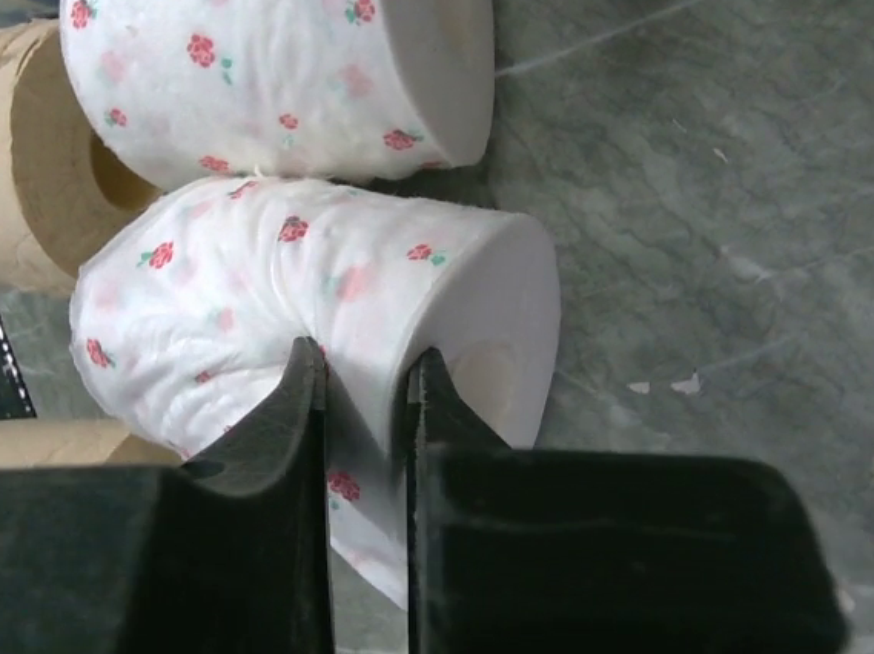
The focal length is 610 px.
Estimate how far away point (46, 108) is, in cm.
21.6
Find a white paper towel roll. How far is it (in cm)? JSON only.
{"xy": [275, 48], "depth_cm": 16.5}
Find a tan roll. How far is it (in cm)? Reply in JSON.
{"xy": [16, 194], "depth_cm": 20.9}
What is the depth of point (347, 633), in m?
0.264
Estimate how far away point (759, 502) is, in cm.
3.3
